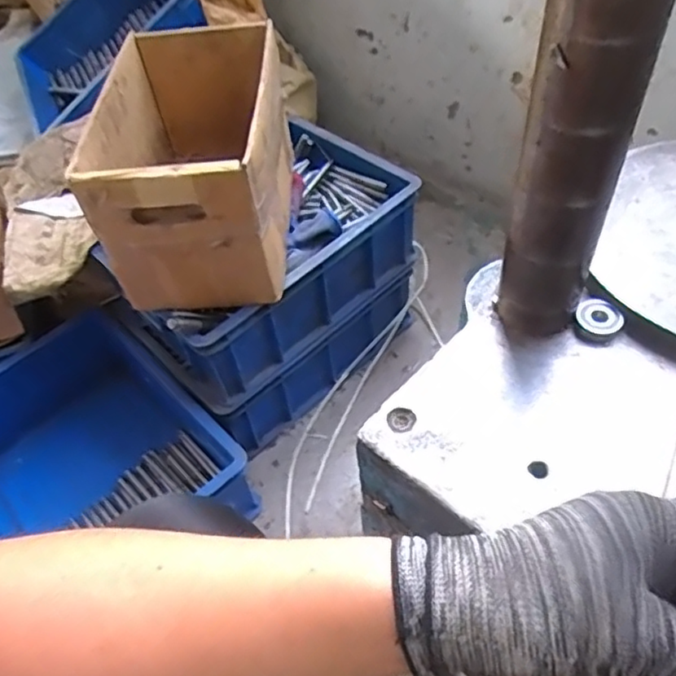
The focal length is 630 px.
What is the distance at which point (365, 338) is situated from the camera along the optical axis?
3.290ft

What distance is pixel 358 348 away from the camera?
3.313ft

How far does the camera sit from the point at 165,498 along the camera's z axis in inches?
16.94

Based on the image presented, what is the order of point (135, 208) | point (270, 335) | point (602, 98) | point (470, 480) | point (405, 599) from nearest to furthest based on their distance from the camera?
point (405, 599) → point (602, 98) → point (470, 480) → point (135, 208) → point (270, 335)

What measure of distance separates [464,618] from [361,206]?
0.754 m

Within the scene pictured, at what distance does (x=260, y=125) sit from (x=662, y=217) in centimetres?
40.5

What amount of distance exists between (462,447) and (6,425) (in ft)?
2.560

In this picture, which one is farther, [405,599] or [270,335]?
[270,335]

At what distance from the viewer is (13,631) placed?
0.275 metres

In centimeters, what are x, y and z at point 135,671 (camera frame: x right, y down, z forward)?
(-8.8, 14.6, 27.6)

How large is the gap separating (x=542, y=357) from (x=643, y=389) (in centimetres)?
7.5

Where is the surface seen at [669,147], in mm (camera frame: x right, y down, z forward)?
(318, -183, 606)

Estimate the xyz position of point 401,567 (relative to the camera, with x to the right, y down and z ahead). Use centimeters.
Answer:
(2.7, 9.7, 26.7)

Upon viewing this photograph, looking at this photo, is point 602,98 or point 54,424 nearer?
point 602,98

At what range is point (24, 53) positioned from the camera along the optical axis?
1221 millimetres

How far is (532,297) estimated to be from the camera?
0.478m

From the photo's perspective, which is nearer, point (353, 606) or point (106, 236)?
point (353, 606)

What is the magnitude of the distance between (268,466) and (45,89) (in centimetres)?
90.6

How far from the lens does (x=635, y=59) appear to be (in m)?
0.341

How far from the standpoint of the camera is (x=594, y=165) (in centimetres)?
39.2

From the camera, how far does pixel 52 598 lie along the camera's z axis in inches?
11.17

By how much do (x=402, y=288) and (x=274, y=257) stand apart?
319mm

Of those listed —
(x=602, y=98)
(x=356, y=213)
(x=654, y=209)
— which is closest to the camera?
(x=602, y=98)
